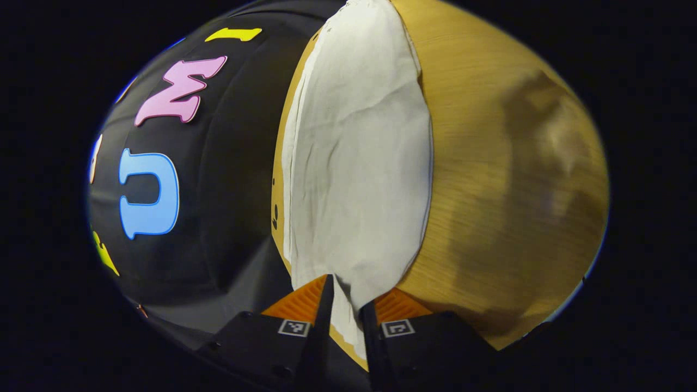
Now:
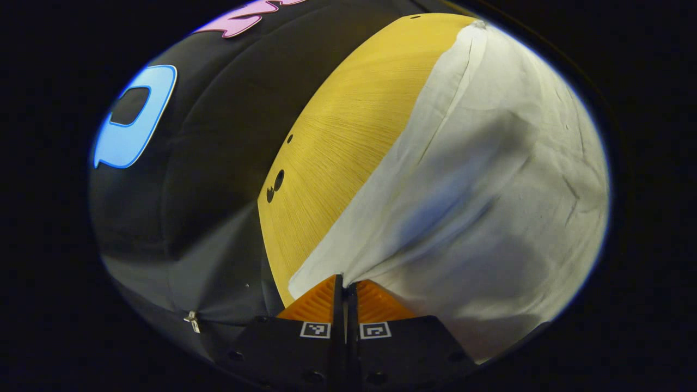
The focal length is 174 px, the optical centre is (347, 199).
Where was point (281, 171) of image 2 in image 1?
[275, 205]
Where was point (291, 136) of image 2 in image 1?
[274, 180]
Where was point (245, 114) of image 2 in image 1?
[236, 174]
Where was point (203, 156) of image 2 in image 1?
[219, 212]
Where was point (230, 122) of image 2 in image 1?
[228, 183]
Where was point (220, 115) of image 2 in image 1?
[219, 180]
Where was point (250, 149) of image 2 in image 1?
[251, 198]
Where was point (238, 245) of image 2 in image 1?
[271, 272]
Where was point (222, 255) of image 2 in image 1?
[261, 284]
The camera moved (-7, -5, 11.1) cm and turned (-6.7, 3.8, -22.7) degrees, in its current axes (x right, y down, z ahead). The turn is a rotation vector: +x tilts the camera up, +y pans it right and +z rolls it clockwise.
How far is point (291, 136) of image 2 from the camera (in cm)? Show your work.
Same point in image 1: (274, 180)
Lens distortion: too large to triangulate
Estimated depth ≈ 38.8 cm
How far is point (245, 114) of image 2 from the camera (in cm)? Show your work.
Same point in image 1: (236, 174)
Lens distortion: too large to triangulate
Estimated depth ≈ 30.7 cm
